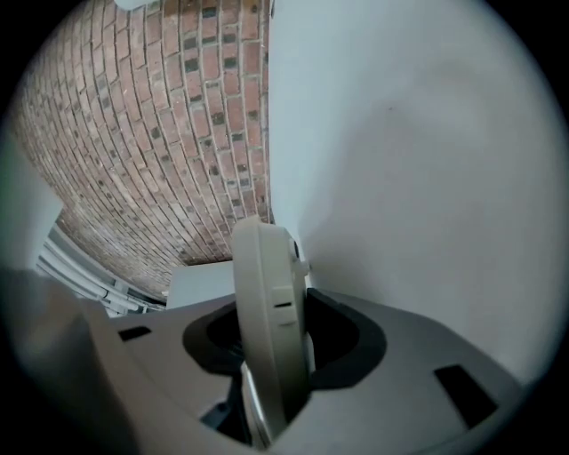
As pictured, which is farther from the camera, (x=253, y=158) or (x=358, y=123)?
(x=253, y=158)

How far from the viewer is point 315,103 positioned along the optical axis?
4.33 inches

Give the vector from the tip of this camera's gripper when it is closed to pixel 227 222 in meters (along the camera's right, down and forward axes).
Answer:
(-0.302, -0.073, 0.581)

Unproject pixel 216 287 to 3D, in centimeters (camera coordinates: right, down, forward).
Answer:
(-41.3, 37.0, 72.0)

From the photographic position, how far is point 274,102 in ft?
0.894

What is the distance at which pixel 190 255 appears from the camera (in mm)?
819

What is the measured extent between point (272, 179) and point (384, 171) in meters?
0.470

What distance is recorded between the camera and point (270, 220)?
2.478ft

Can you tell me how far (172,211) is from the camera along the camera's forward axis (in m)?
0.544

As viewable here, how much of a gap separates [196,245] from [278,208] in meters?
0.654

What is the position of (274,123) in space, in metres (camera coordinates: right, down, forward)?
(-0.028, -0.279, 0.309)

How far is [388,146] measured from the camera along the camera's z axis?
5.6 centimetres

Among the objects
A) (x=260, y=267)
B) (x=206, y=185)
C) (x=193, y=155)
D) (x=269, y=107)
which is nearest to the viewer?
(x=260, y=267)

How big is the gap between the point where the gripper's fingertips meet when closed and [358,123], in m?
0.139

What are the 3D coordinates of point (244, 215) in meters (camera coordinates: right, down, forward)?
(-0.211, -0.057, 0.679)

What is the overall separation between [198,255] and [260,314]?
0.995m

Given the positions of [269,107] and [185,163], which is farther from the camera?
[185,163]

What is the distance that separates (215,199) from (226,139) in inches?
10.65

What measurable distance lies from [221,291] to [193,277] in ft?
0.749

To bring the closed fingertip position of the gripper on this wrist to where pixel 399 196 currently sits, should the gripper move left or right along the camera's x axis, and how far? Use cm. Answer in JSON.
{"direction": "right", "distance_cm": 6.8}

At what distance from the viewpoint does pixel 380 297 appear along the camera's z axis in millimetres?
74

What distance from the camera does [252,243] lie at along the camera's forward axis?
6.8 cm

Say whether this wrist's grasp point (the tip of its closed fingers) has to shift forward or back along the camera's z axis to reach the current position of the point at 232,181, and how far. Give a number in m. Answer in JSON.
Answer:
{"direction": "forward", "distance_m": 0.420}

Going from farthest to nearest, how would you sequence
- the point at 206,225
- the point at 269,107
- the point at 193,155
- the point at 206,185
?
the point at 206,225
the point at 206,185
the point at 193,155
the point at 269,107

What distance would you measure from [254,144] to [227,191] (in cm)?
23.5

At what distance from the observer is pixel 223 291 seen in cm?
71.1

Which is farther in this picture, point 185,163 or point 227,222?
point 227,222
